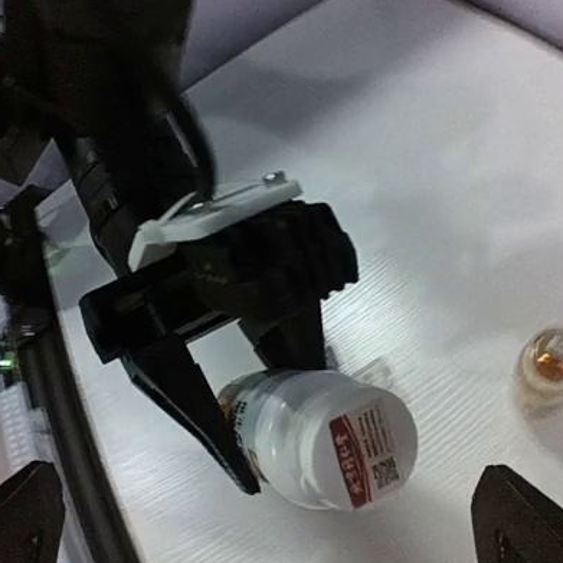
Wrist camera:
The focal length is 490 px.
Would you say the small amber vial is left or right of the gripper?
right
Are the gripper and the white bottle located at (329, 438) aligned to within 4.2 centimetres?
yes
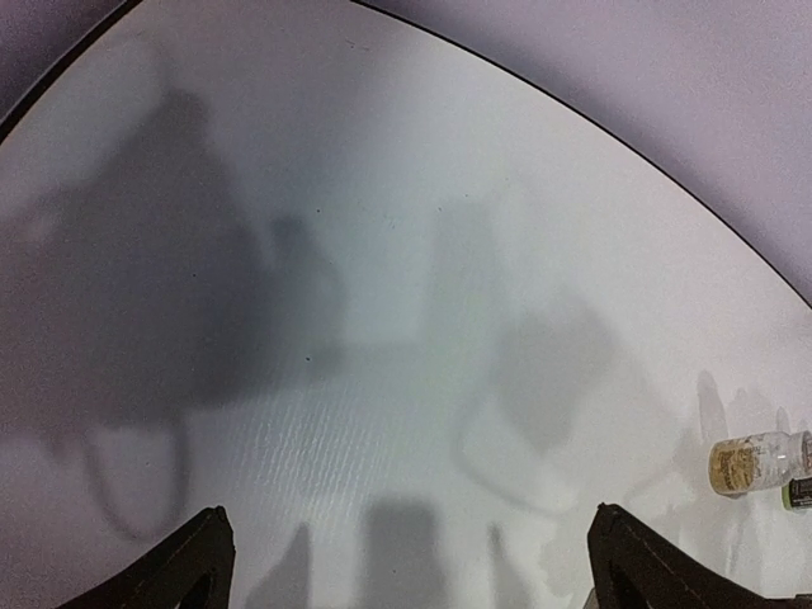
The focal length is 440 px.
Would you say the bottle located at (759, 462) is left or right of the gripper?
right
